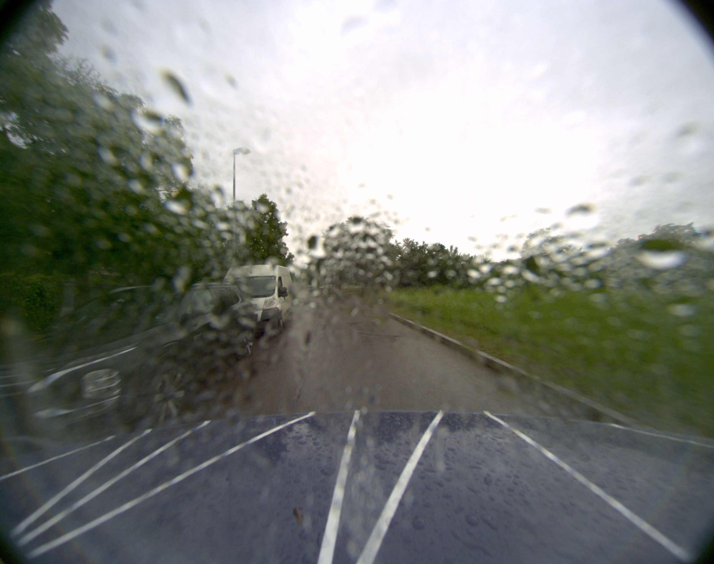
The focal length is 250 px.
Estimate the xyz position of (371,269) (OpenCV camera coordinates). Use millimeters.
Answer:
(1294, -1479, 24203)

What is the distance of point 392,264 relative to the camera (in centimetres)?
2452

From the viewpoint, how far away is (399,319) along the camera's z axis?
34.4ft

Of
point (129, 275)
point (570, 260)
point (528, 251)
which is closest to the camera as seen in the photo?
point (129, 275)

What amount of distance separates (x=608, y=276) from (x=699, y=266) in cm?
677

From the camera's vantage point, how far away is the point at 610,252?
101ft

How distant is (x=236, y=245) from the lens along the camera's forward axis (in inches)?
546

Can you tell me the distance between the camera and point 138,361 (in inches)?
103

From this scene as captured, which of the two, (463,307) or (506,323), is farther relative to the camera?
(463,307)

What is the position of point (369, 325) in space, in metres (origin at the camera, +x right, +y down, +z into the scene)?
(0.45, 1.66, 10.17)

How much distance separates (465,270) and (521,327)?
68.9 feet

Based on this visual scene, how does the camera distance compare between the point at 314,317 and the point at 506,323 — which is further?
the point at 314,317

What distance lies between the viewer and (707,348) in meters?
4.21

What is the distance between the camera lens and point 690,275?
71.1 ft

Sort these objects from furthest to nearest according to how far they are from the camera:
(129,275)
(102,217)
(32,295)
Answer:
1. (32,295)
2. (129,275)
3. (102,217)

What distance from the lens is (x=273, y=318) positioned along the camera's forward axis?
7799mm

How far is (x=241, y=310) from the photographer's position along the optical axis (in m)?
5.55

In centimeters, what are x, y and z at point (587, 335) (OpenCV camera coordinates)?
(495, 108, 541)

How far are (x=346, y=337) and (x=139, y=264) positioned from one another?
5428 mm

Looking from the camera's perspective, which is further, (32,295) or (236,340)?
(32,295)

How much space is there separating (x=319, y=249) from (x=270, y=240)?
27.0m

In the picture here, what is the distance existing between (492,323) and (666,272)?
2907 cm

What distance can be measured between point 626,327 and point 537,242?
1077 inches
